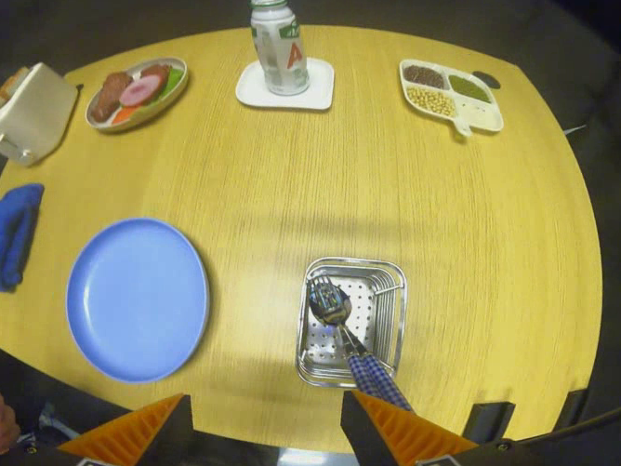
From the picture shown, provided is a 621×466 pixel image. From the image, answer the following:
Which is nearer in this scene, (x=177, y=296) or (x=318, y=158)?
(x=177, y=296)

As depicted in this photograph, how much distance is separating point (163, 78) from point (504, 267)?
0.59 metres

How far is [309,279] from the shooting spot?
12.04 inches

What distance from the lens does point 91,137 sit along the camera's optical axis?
0.43 meters

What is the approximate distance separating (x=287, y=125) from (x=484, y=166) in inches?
10.82

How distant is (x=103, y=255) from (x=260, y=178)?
0.23 meters

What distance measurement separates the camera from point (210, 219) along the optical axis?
0.34 meters

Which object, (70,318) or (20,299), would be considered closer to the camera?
(70,318)

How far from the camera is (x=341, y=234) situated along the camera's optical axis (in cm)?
33.1

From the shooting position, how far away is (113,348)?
28.1 cm

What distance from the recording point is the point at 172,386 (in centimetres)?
26.9

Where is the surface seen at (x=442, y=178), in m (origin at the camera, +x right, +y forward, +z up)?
(0.167, 0.358, 0.084)

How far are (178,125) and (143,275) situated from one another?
0.877ft

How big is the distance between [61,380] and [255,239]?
0.37 metres

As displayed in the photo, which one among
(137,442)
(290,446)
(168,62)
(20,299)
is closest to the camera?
(137,442)

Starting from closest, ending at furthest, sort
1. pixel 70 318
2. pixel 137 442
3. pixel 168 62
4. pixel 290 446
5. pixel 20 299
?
pixel 137 442 < pixel 290 446 < pixel 70 318 < pixel 20 299 < pixel 168 62

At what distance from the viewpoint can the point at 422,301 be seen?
299 mm

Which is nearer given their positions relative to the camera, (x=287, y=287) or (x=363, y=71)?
(x=287, y=287)

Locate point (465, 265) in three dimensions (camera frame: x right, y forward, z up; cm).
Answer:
(17.7, 31.5, -3.5)

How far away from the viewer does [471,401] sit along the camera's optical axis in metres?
0.25

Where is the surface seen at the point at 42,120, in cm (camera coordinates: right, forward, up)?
(-46.0, 35.3, 27.1)

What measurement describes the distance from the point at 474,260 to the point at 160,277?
1.187ft

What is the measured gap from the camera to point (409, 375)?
0.877 feet
